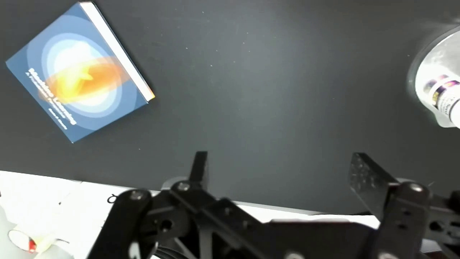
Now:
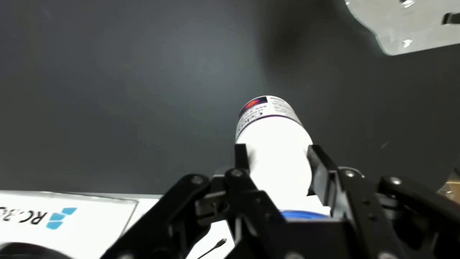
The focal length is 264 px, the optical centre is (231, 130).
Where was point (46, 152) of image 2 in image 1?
[179, 165]
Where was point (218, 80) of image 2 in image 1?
[315, 130]
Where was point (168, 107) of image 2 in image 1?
[275, 144]
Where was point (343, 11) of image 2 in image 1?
[411, 96]
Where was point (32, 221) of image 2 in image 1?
hidden
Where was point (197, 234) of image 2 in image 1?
on the gripper
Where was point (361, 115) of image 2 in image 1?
[416, 162]
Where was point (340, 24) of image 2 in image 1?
[408, 103]
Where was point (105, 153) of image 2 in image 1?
[221, 170]
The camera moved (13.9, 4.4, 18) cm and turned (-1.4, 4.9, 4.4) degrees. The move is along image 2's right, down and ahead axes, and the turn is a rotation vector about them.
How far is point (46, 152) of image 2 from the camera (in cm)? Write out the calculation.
Match in image 1: (179, 165)
Lens distortion: small
Corrected for the turn = (179, 165) rotated by (1.4, -4.9, -4.4) degrees = (158, 164)
Disparity in x = 158 - 46 = 112 px
Pixels from centre = 158 - 231 = -73 px
Depth = (focal length * move right - pixels from centre * move ahead) / disparity = (264 * 13.9 - (-73) * 18) / 112 = (3669.6 - (-1314)) / 112 = 4983.6 / 112 = 44.5 cm
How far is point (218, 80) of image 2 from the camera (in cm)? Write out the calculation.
Match in image 1: (315, 130)
Lens distortion: small
Corrected for the turn = (315, 130) rotated by (1.4, -4.9, -4.4) degrees = (290, 118)
Disparity in x = 290 - 218 = 72 px
Pixels from centre = 290 - 231 = 59 px
Depth = (focal length * move right - pixels from centre * move ahead) / disparity = (264 * 13.9 - 59 * 18) / 72 = (3669.6 - 1062) / 72 = 2607.6 / 72 = 36.2 cm
